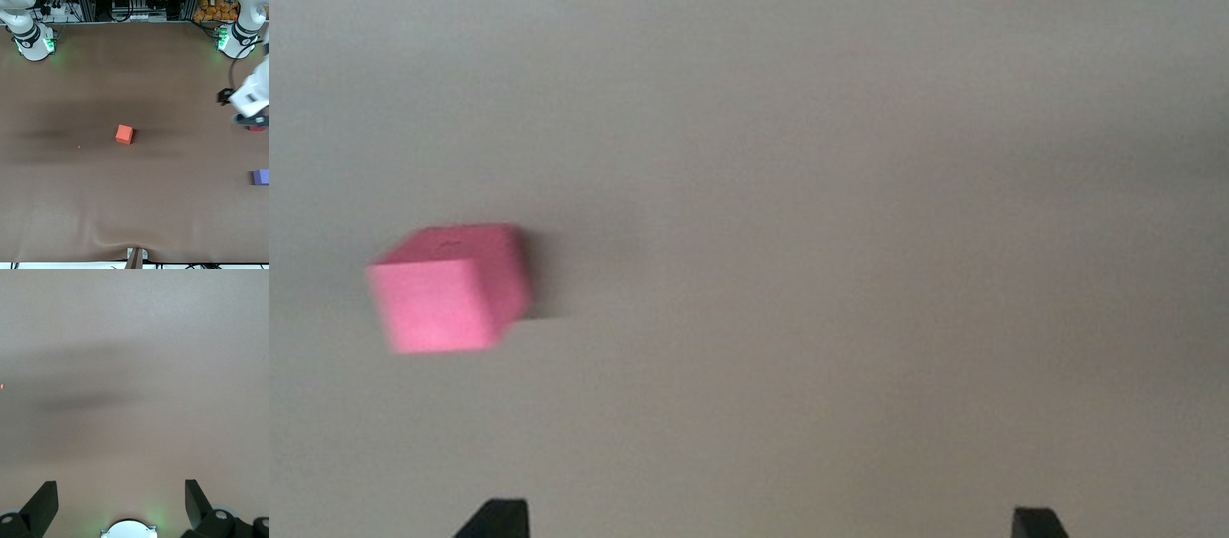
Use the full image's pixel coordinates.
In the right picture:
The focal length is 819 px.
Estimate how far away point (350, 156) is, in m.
0.510
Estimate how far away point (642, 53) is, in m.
0.482
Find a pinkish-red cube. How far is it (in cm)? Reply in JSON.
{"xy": [452, 286], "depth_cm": 47.6}
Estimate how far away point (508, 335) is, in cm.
55.5
